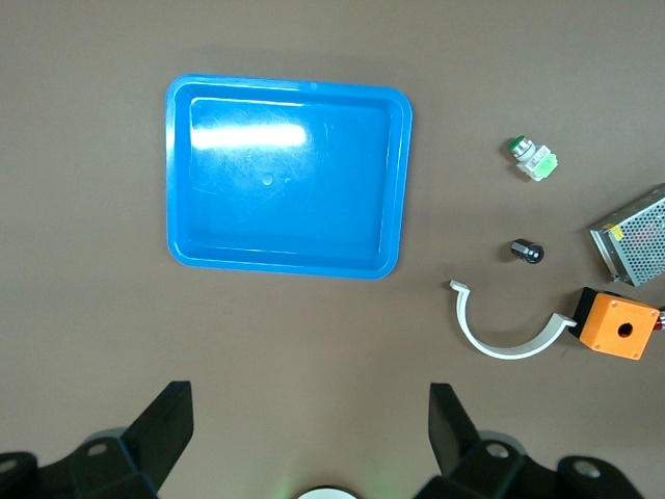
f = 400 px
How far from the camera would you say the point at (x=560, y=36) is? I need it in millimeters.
539mm or so.
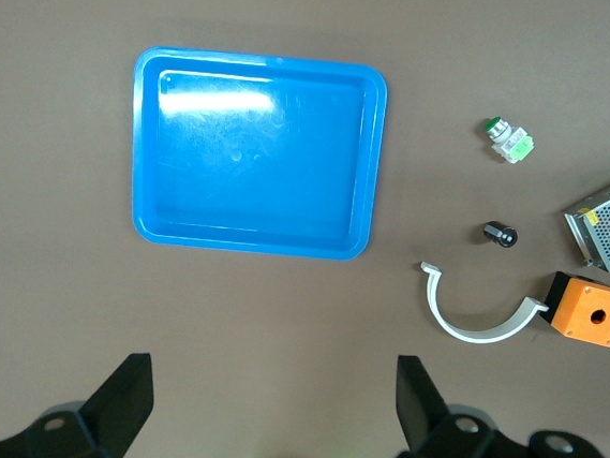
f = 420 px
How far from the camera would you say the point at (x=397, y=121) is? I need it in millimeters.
576mm or so.
